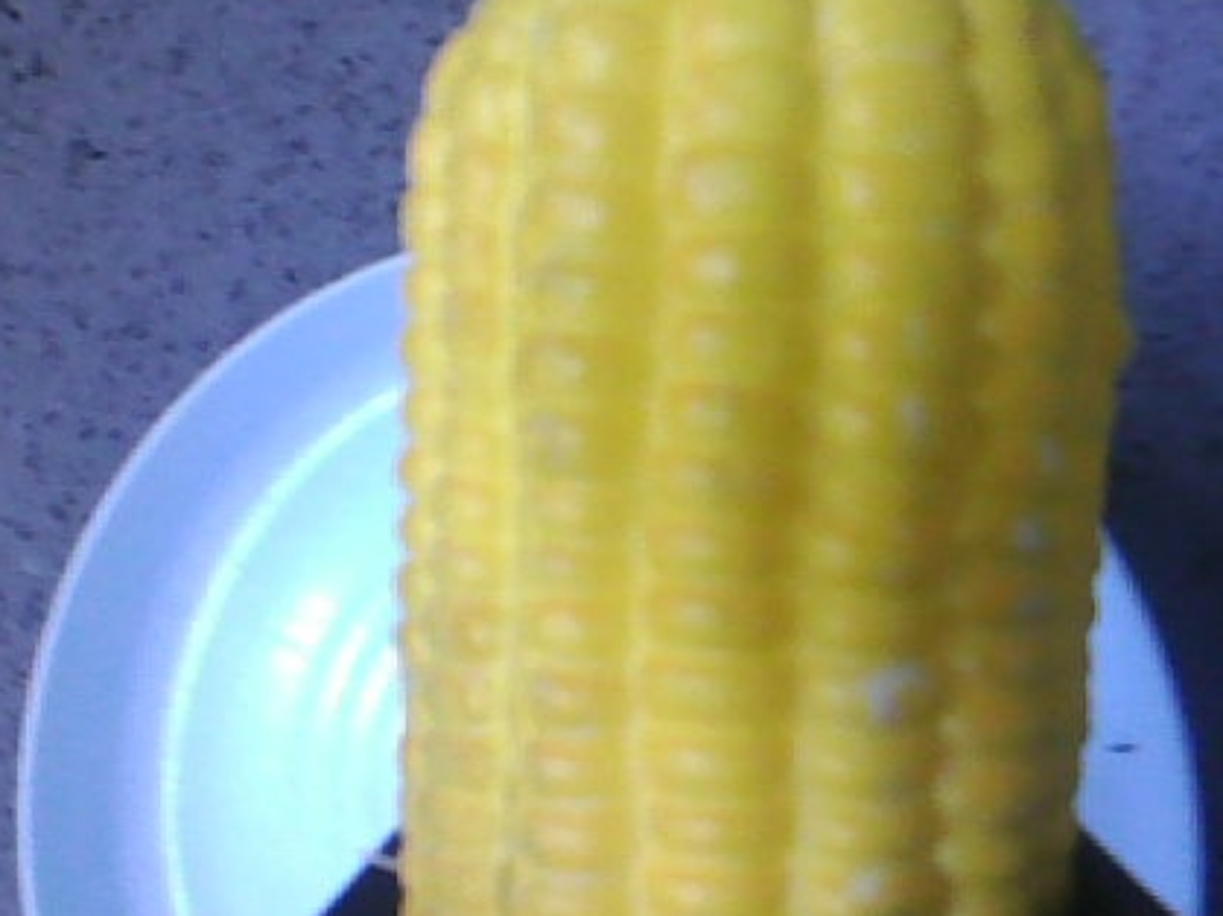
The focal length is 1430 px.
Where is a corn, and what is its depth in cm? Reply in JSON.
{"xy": [769, 339], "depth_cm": 7.5}
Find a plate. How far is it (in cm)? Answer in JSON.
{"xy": [211, 724], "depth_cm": 24.8}
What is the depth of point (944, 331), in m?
0.08
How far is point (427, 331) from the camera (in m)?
0.09
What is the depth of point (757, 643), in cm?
7.6
